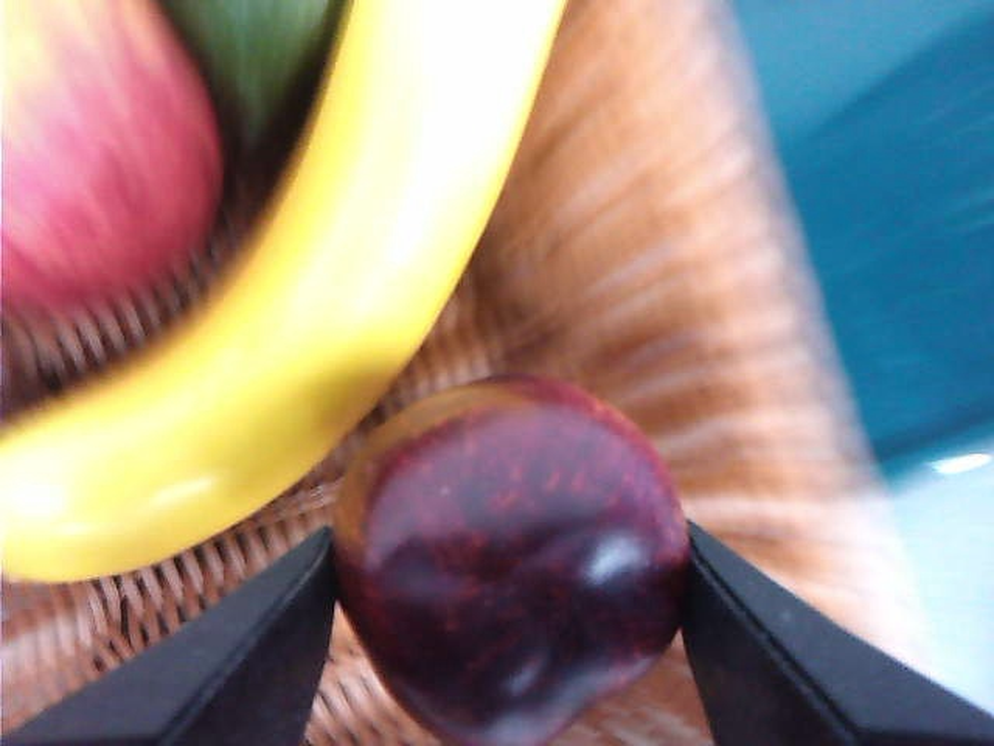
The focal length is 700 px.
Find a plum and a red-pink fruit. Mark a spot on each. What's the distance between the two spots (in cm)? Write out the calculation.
Plum: pixel (513, 561), depth ~ 9.3 cm
Red-pink fruit: pixel (93, 148), depth ~ 12.2 cm
Difference across the image ~ 9.6 cm
Depth difference = 12.2 - 9.3 = 2.9 cm
Total distance = sqrt(difference across the image**2 + depth difference**2) = sqrt(9.6**2 + 2.9**2) = 10.0 cm
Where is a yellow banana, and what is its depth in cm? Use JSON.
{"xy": [297, 311], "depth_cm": 14.0}
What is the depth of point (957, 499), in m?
0.210
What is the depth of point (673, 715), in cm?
17.1
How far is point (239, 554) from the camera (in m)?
0.180
